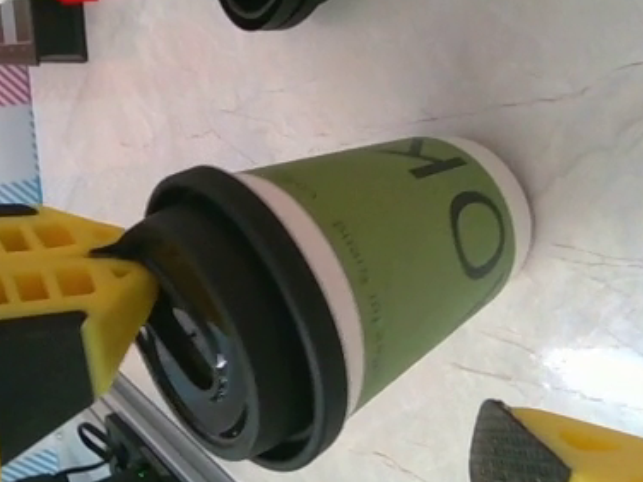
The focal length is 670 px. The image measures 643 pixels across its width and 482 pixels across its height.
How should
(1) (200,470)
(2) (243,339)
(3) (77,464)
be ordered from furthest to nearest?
(3) (77,464) > (1) (200,470) > (2) (243,339)

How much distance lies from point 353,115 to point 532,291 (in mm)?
106

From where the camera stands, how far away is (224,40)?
363mm

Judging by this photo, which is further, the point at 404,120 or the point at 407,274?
the point at 404,120

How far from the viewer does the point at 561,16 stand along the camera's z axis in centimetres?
21.7

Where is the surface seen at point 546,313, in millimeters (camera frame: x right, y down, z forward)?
(76, 24, 246)

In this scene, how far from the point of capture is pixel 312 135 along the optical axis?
0.323 metres

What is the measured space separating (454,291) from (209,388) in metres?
0.075

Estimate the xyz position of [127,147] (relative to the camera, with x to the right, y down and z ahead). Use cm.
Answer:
(-14.7, -7.0, 49.3)

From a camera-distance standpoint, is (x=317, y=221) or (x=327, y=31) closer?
(x=317, y=221)

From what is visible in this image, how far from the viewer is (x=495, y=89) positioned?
24.1 cm

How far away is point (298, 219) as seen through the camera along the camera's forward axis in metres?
0.170

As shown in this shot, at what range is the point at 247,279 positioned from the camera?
0.533 feet

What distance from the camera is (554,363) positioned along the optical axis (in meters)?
0.247

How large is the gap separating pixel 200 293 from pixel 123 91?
1.145ft

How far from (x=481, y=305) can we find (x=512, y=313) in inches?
1.50

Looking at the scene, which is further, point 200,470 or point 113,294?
point 200,470

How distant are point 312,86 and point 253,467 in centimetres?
24.9

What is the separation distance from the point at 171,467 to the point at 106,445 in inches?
4.84

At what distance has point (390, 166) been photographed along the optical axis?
0.676 feet

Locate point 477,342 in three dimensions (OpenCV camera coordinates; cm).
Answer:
(5.9, 3.8, 27.1)

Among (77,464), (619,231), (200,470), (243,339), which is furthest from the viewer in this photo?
(77,464)

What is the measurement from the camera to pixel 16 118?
2.318 feet
